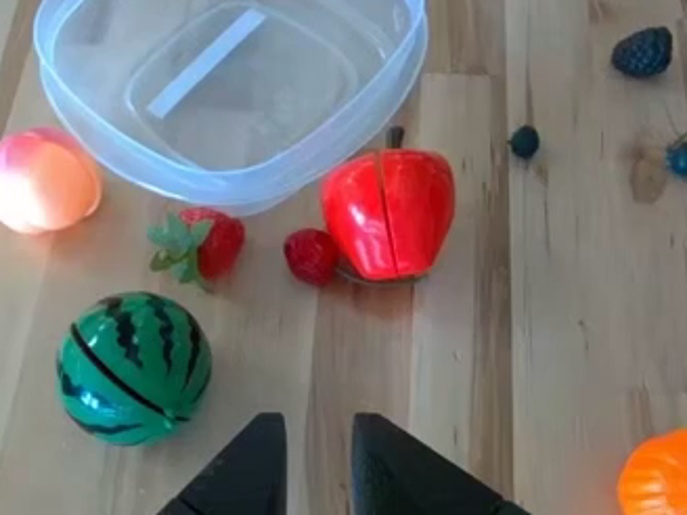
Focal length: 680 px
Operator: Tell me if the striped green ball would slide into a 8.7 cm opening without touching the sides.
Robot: yep
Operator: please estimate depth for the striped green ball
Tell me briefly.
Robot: Estimated at 25.0 cm.
